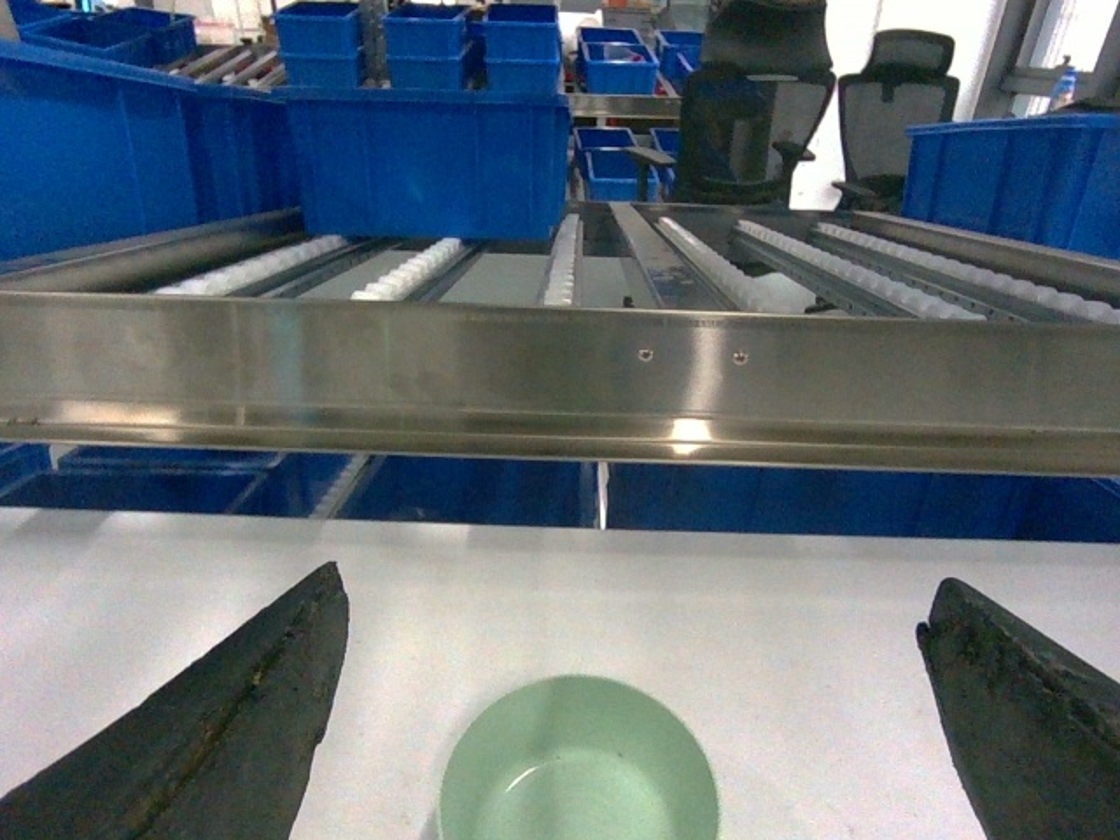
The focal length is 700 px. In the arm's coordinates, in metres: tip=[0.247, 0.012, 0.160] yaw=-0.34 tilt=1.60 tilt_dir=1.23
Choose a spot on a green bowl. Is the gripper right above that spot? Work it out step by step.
Green bowl: at (578, 770)
Spot straight below the gripper: below the picture
Offset right in the picture: about -0.006 m
Offset up in the picture: about 0.151 m
Picture right, in the arm's axes = (cos(yaw), sin(yaw)) = (cos(-0.34), sin(-0.34)) = (0.943, -0.333)
Picture up, in the arm's axes = (-sin(yaw), cos(yaw)) = (0.333, 0.943)
Move = offset right * picture right + offset up * picture up = -0.006 * (0.943, -0.333) + 0.151 * (0.333, 0.943) = (0.045, 0.144) m
Goal = tip + move = (0.247, 0.012) + (0.045, 0.144) = (0.292, 0.156) m
Distance to move = sqrt(0.045^2 + 0.144^2) = 0.151 m
Lined up (within 0.02 m)? 0.151 >= 0.02, so no
